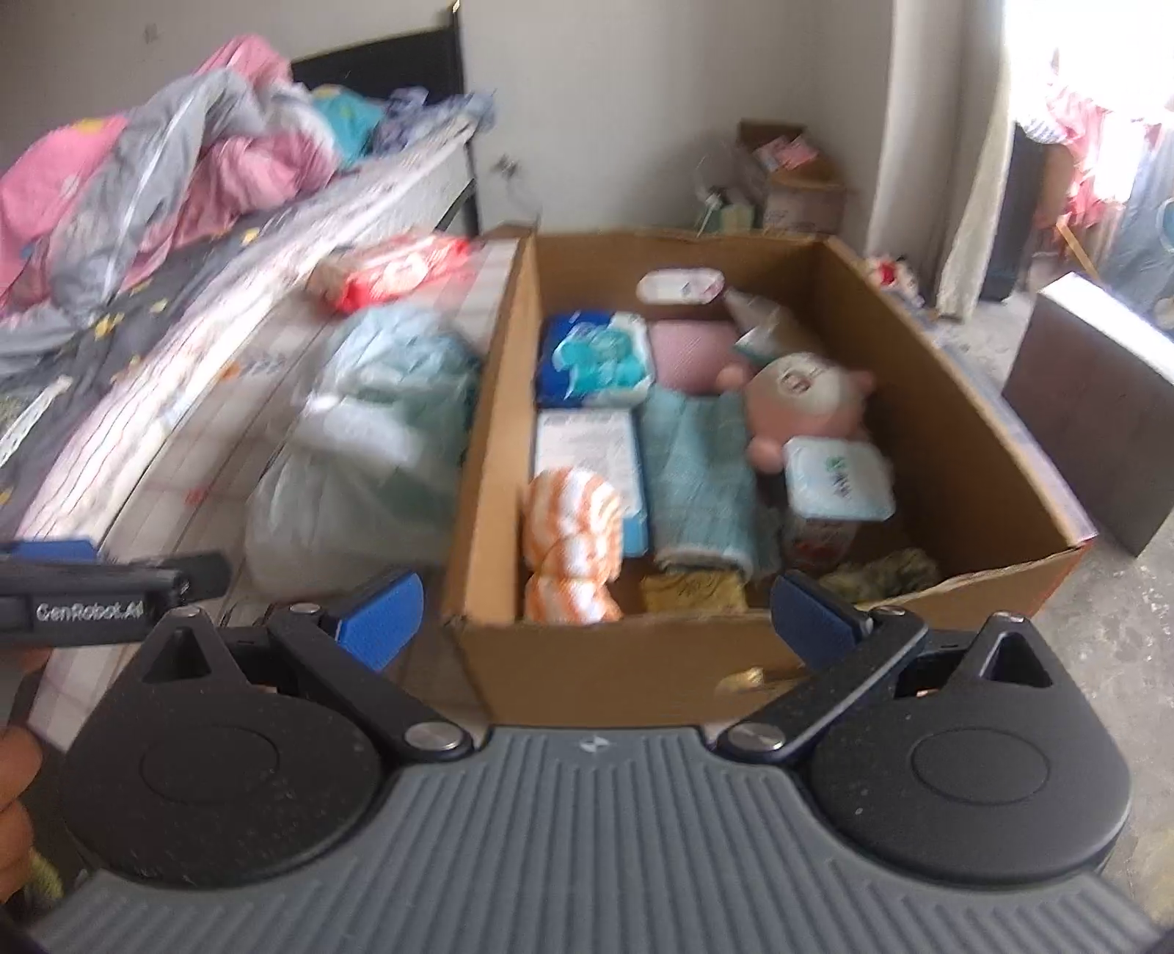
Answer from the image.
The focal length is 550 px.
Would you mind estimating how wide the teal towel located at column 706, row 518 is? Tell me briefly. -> roughly 7.0 cm
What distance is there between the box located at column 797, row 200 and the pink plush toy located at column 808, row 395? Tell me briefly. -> About 160.5 cm, straight-line.
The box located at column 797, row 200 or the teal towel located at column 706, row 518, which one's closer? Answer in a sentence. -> The teal towel is nearer.
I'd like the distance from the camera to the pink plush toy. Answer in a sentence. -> Its depth is about 34.9 cm.
